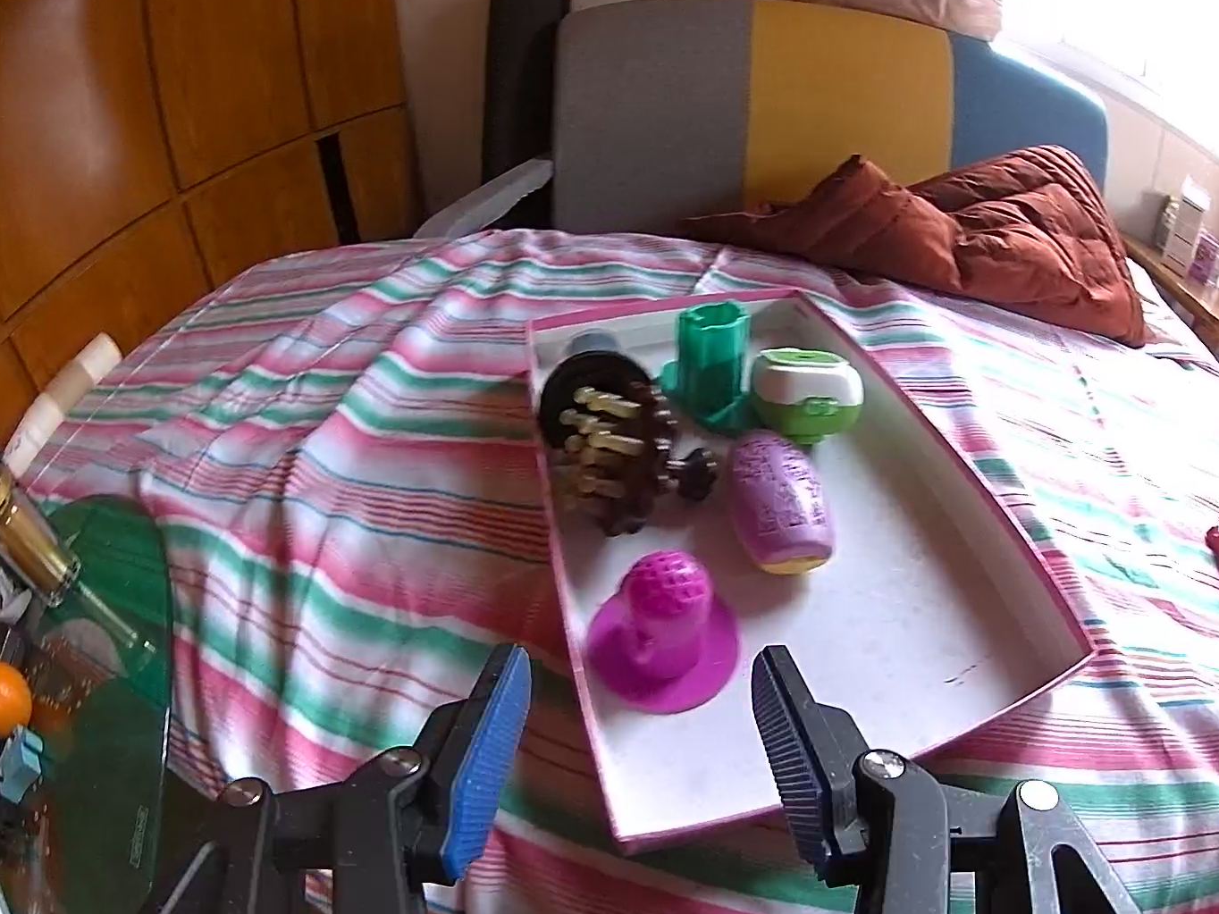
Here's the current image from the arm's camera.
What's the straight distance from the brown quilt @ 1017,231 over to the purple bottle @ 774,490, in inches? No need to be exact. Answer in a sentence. The segment joining the brown quilt @ 1017,231 and the purple bottle @ 774,490 has a length of 19 in.
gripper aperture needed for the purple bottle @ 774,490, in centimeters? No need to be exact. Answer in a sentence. The physical width of the purple bottle @ 774,490 comes out to 4 cm.
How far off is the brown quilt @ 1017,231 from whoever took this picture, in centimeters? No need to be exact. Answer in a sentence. The estimated depth of the brown quilt @ 1017,231 from the camera is 42 cm.
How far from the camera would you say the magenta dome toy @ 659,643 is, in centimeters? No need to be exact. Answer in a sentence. Seen from the camera, the magenta dome toy @ 659,643 lies at a depth of 18 cm.
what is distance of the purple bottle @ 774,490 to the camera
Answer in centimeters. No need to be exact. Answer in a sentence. The z-distance from the camera to the purple bottle @ 774,490 is 22 cm.
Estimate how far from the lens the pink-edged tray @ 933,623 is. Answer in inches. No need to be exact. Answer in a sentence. Relative to the camera, the pink-edged tray @ 933,623 sits at a depth of 8 in.
